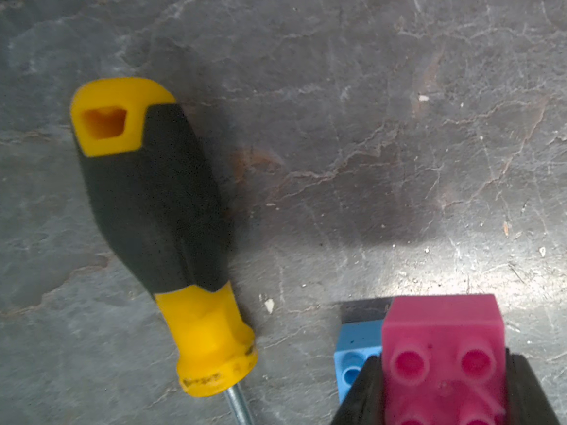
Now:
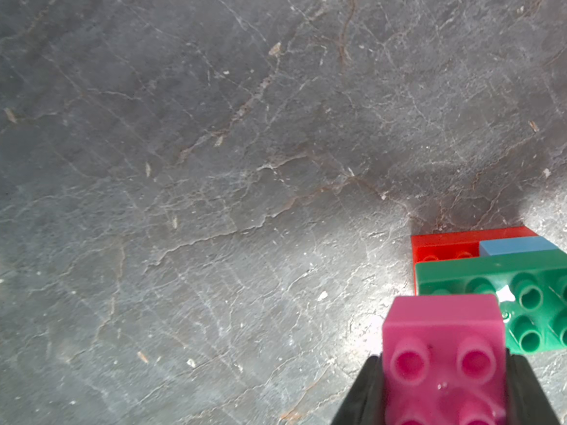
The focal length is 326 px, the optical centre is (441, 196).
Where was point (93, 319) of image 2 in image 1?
[484, 173]
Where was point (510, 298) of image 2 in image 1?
out of view
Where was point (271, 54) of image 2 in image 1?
out of view
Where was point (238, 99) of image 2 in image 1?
out of view
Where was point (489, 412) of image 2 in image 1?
moved
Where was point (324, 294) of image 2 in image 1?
out of view
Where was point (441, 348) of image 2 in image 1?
moved
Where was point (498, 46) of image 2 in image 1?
out of view
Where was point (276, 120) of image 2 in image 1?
out of view
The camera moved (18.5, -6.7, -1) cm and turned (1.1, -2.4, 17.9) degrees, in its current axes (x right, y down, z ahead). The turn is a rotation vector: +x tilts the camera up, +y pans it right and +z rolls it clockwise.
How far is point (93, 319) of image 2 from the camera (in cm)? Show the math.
Same point in image 1: (484, 173)
Lens distortion: small, but non-square pixels can throw off triangulation
Estimated depth ≈ 15.2 cm
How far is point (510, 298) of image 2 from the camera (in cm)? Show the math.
Same point in image 1: out of view, so can't triangulate
Estimated depth ≈ 12.6 cm
